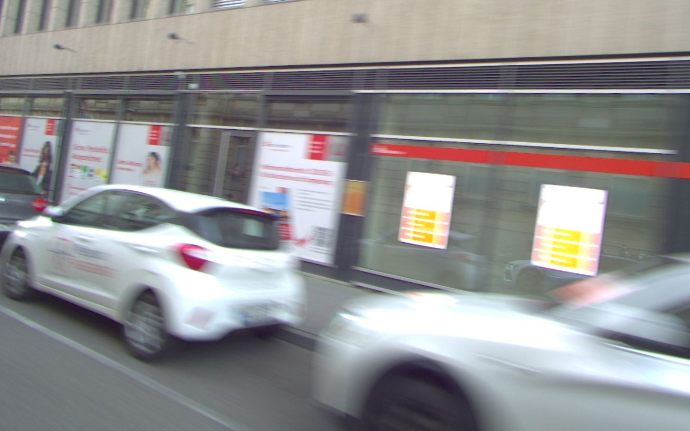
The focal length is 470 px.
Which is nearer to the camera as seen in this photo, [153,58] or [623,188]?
[623,188]

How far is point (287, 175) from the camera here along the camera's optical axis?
957cm

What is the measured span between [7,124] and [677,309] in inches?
766

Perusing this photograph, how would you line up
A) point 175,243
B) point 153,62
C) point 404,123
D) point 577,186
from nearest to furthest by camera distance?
point 175,243 → point 577,186 → point 404,123 → point 153,62

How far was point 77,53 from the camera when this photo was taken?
1408 cm

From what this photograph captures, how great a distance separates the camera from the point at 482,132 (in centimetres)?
806

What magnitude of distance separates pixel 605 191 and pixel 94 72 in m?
13.3

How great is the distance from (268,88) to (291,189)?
7.36ft

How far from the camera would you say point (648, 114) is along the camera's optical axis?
669cm

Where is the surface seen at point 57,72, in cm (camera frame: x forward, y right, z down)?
(1460, -863, -416)

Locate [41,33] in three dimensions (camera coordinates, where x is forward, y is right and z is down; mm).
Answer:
(15342, -9599, -5571)

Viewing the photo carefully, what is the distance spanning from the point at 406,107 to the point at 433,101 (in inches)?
26.1

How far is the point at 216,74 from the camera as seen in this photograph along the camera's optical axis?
1090cm

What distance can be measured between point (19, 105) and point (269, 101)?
12.6m

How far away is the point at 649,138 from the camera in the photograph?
6646 mm

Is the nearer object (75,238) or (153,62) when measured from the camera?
(75,238)

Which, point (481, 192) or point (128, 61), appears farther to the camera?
point (128, 61)

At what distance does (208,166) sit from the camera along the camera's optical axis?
10827 mm

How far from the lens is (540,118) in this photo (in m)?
7.52

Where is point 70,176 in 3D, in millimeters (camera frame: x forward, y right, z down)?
(13956, -7869, -1100)

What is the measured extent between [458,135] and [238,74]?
521cm

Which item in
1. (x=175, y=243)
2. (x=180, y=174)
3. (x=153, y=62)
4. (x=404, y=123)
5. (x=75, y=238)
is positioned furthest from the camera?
(x=153, y=62)

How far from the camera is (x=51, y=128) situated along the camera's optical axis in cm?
1471
